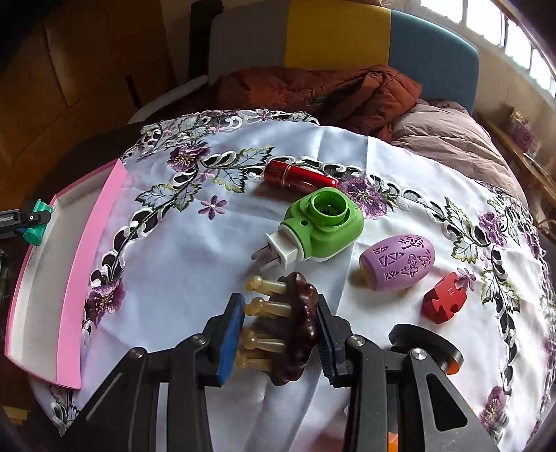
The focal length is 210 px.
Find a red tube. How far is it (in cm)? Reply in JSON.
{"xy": [299, 176], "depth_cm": 19.3}
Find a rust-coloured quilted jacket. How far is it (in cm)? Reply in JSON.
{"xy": [313, 90], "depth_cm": 43.8}
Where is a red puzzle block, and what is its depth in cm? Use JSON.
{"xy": [445, 299], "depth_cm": 13.1}
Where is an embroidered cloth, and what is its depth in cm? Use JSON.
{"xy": [195, 250], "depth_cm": 17.4}
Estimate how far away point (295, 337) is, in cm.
9.2
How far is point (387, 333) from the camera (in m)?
0.14
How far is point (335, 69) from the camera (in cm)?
55.0
